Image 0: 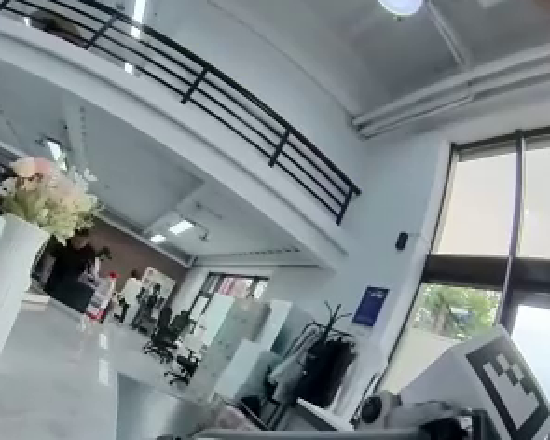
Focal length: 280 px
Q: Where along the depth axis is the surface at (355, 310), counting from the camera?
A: Roughly 3.29 metres.
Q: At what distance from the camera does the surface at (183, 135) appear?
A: Depth: 3.03 metres.
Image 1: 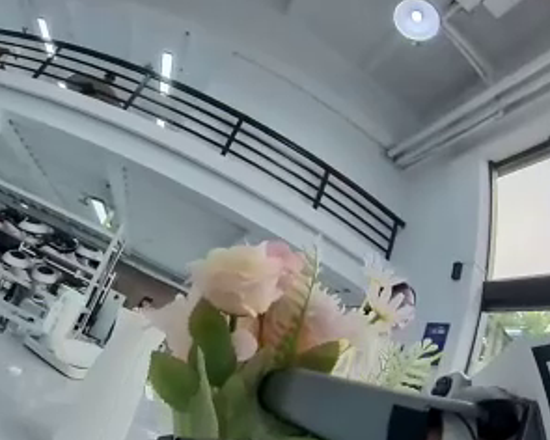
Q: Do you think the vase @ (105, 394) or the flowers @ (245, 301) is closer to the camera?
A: It's the flowers.
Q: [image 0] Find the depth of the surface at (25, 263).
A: The depth is 0.32 metres.
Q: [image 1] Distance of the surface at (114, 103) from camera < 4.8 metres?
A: yep
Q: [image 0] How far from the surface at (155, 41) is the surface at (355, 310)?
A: 4.03 metres
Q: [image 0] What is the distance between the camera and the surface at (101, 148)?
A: 3.95 metres.
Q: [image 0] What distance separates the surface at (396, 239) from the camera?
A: 3.55 metres or so.
